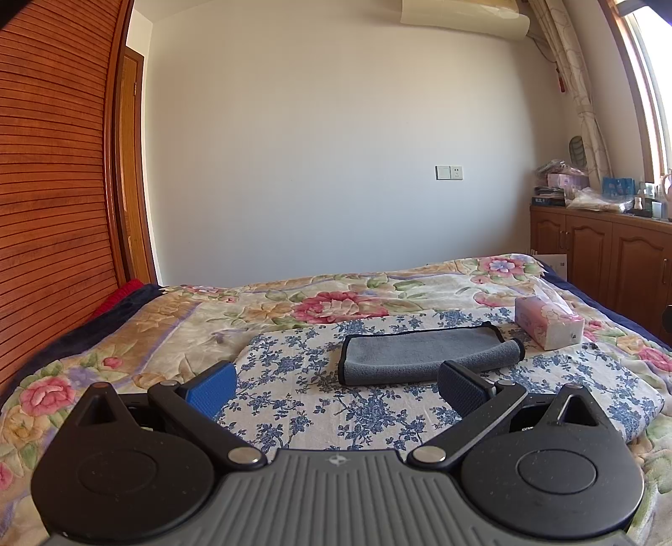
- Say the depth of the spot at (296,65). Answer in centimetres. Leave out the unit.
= 147
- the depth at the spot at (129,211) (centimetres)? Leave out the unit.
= 149
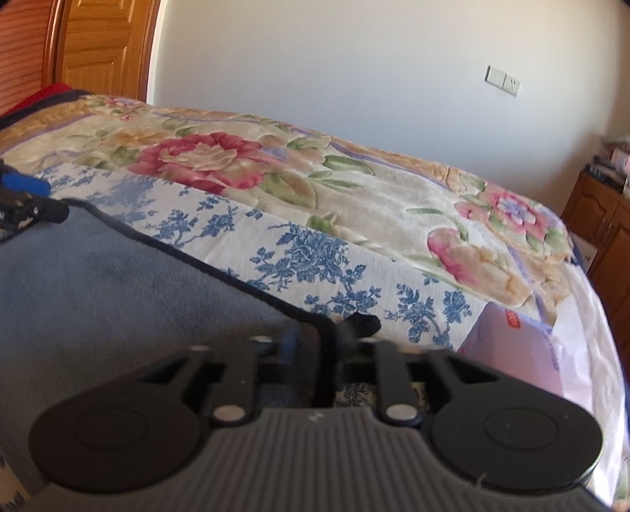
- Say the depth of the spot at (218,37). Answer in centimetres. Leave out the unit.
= 116
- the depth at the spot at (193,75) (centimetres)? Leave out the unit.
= 130
